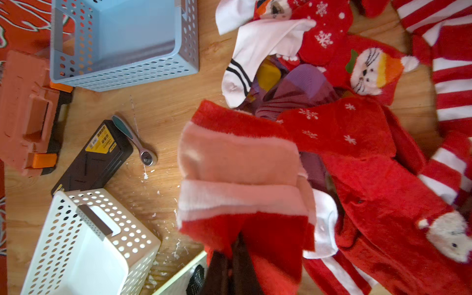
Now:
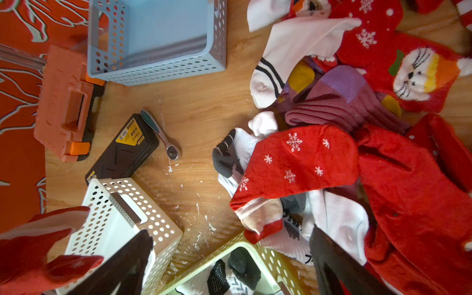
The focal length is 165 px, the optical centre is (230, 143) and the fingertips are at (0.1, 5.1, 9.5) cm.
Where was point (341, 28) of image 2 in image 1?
[299, 29]
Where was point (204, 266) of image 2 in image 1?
[180, 274]
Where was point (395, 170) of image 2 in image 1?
[355, 160]
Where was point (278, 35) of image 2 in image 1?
[244, 36]
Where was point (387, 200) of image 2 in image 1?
[352, 188]
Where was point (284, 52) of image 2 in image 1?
[250, 52]
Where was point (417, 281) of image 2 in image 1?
[382, 262]
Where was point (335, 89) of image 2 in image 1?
[298, 86]
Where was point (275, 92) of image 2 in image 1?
[244, 91]
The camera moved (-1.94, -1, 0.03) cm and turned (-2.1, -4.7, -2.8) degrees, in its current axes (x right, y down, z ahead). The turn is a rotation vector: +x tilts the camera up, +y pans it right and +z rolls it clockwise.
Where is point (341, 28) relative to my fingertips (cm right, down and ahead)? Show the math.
Same point in image 1: (299, 29)
Lens distortion: small
With the camera's turn undone = (299, 29) rotated by (2.1, 4.7, 2.8) degrees = (324, 19)
Parallax in x = 324 - 341 = -17 px
Pixels from centre = 324 - 230 = 94 px
Depth = (focal length * move right - pixels from centre * move ahead) / parallax = (165 * (-1.94) - 94 * 0.03) / (-17) = (-320.1 - 2.82) / (-17) = -322.92 / (-17) = 19.0 cm
Right of the camera ≈ 12.7 cm
Down from the camera ≈ -12.4 cm
From the fingertips = (right, down, depth) - fingertips = (12.7, -12.4, 19.0) - (0.1, 5.1, 9.5) = (12.6, -17.5, 9.5) cm
Would closing now pinch that exact spot? no
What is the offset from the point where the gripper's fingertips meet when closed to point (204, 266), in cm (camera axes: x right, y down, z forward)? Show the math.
Same point in image 1: (180, 274)
Lens distortion: small
With the camera's turn undone = (180, 274) rotated by (2.1, 4.7, 2.8) degrees = (190, 260)
Parallax in x = 190 - 204 = -14 px
Pixels from centre = 190 - 230 = -40 px
Depth = (focal length * move right - pixels from centre * move ahead) / parallax = (165 * (-1.94) - (-40) * 0.03) / (-14) = (-320.1 - (-1.2)) / (-14) = -318.9 / (-14) = 22.8 cm
Right of the camera ≈ -3.6 cm
Down from the camera ≈ 15.8 cm
From the fingertips = (right, down, depth) - fingertips = (-3.6, 15.8, 22.8) - (0.1, 5.1, 9.5) = (-3.7, 10.7, 13.3) cm
Would closing now pinch that exact spot? no
